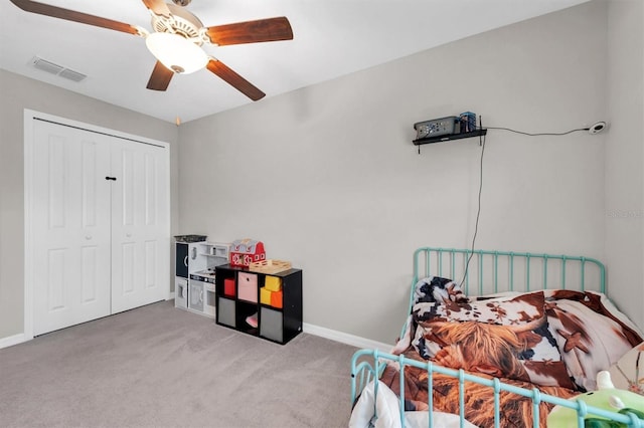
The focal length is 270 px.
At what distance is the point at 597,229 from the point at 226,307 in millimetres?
3103

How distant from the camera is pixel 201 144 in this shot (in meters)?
3.61

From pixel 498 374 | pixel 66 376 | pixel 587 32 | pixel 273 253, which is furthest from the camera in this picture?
pixel 273 253

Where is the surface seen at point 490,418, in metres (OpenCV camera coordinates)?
(0.66, 0.80, 1.05)

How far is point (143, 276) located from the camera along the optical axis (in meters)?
3.45

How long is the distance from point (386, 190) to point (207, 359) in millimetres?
2066

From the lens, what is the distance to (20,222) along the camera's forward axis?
251 centimetres

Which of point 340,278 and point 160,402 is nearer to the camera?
point 160,402

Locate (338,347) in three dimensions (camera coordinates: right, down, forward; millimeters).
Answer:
(151, 1212, 2434)

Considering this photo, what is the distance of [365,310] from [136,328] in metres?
2.39

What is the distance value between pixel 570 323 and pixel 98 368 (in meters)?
3.16

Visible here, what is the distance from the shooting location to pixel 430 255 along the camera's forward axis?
2.13m

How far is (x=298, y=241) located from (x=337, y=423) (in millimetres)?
1584

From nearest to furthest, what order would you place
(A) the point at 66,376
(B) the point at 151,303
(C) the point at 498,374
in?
1. (C) the point at 498,374
2. (A) the point at 66,376
3. (B) the point at 151,303

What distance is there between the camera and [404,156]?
2232 millimetres

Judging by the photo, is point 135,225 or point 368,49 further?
point 135,225

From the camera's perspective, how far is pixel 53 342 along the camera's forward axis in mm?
2490

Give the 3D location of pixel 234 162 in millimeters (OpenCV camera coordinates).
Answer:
(-1068, -636, 3285)

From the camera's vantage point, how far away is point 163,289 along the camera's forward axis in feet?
12.1

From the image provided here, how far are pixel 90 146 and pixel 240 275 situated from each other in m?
2.22

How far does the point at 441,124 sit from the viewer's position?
1.93 metres

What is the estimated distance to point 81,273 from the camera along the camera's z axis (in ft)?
9.50

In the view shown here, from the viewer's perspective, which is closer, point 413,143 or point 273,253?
point 413,143
